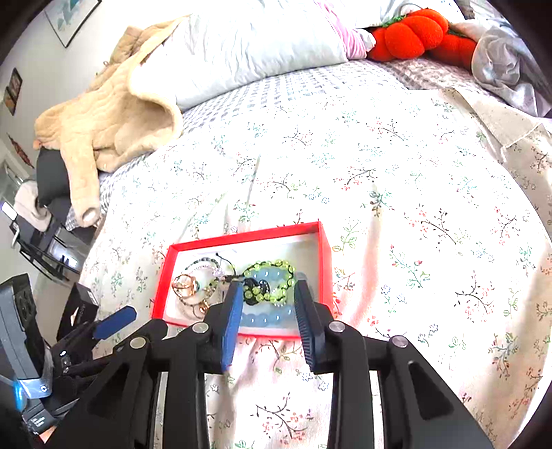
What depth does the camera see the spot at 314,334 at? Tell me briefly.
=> About 7 centimeters from the camera.
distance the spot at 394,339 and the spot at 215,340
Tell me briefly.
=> Roughly 7 centimeters.
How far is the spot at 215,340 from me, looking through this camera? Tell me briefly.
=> About 7 centimeters from the camera.
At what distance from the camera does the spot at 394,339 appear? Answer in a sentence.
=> I'd estimate 7 centimeters.
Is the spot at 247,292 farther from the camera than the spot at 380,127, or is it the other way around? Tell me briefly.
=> Probably the spot at 380,127.
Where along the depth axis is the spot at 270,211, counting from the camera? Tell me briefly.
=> Somewhere near 27 centimeters.
